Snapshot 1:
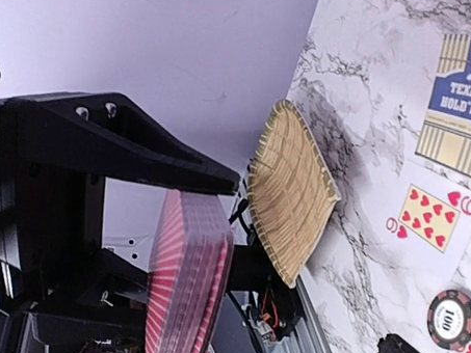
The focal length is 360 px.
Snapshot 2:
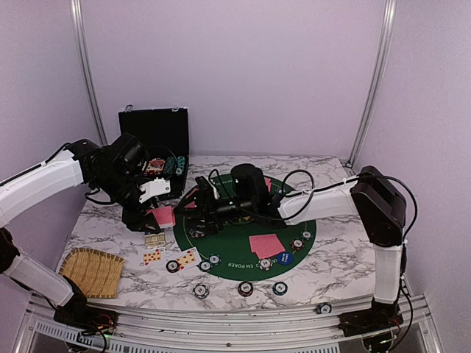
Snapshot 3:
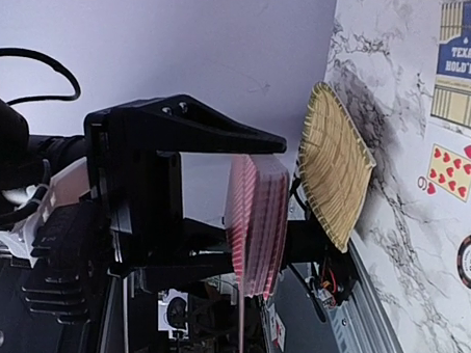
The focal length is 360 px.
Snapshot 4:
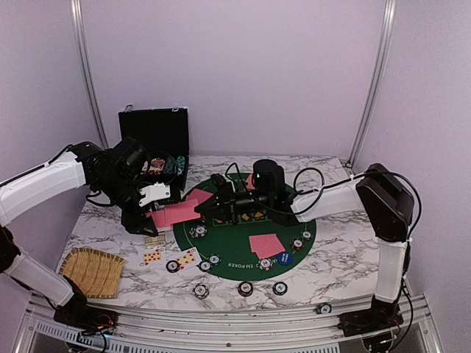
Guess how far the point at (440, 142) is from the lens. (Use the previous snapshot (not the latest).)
0.264 meters
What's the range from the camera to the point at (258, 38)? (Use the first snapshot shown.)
0.515 meters
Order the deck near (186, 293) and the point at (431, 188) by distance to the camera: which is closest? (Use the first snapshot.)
the deck near (186, 293)
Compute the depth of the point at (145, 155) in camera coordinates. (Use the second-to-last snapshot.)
0.191 meters
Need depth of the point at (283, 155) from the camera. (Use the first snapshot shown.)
0.473 meters
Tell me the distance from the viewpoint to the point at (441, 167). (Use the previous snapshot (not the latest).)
0.263 meters
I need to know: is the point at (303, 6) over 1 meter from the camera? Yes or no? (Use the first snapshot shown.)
no
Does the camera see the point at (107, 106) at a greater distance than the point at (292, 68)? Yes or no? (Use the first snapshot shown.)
no
